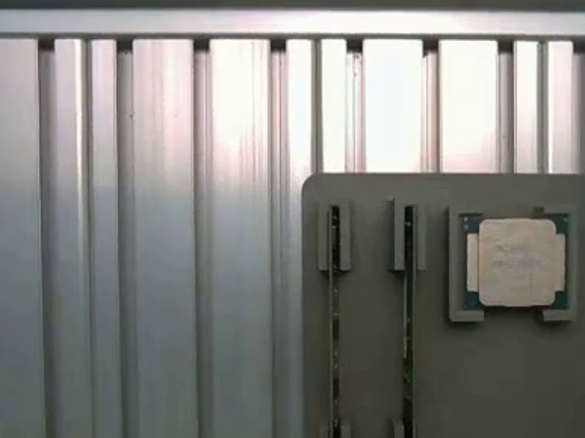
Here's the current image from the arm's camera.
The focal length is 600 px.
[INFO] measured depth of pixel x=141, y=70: 0.33 m
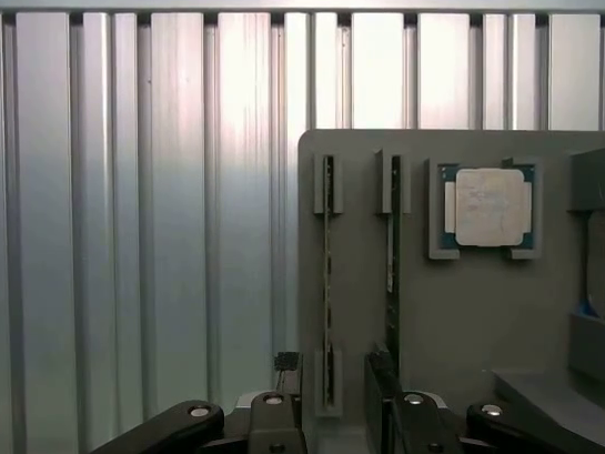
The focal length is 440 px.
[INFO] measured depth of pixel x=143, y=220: 0.26 m
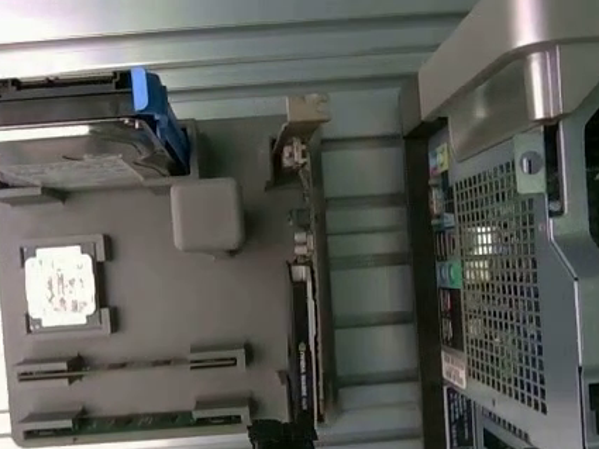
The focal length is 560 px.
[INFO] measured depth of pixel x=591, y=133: 0.37 m
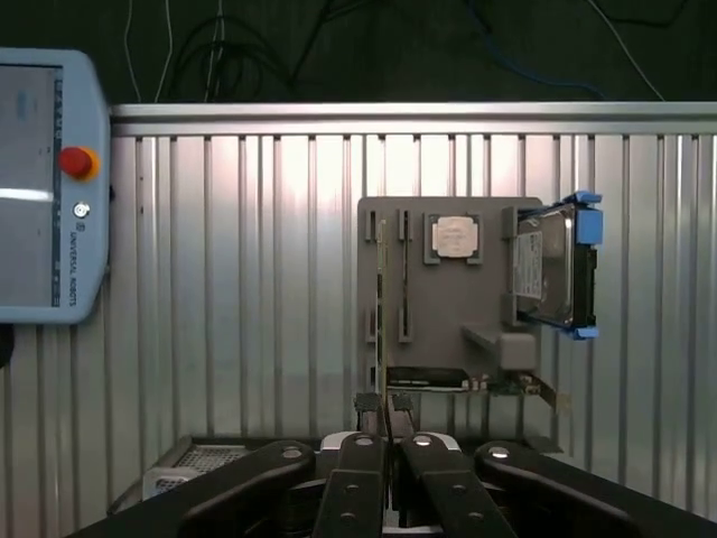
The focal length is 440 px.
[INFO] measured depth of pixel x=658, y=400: 0.50 m
